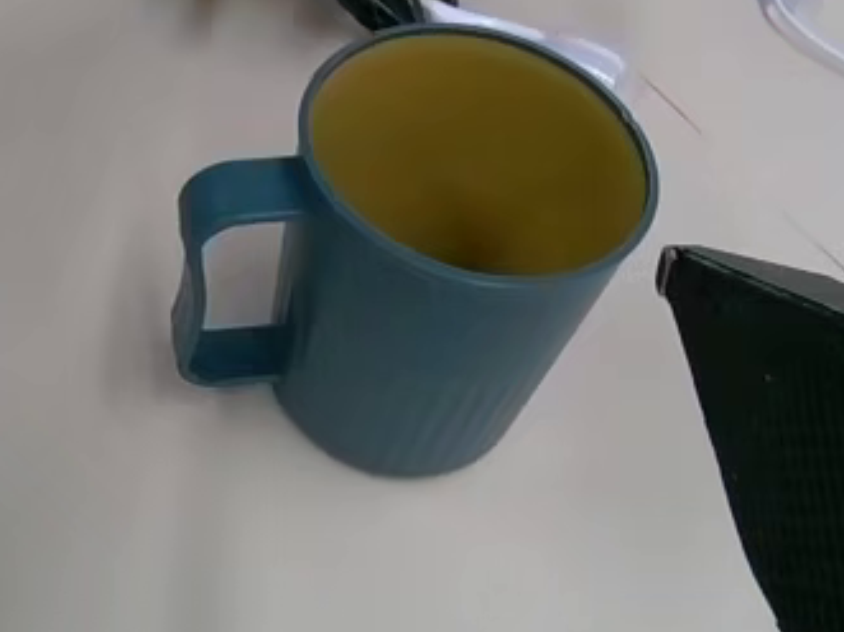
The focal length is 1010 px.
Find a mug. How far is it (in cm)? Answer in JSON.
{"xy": [399, 335], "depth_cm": 22.4}
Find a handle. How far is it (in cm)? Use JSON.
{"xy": [251, 189], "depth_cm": 22.3}
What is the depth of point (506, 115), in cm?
25.7
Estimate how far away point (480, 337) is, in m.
0.220
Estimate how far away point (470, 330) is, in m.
0.217
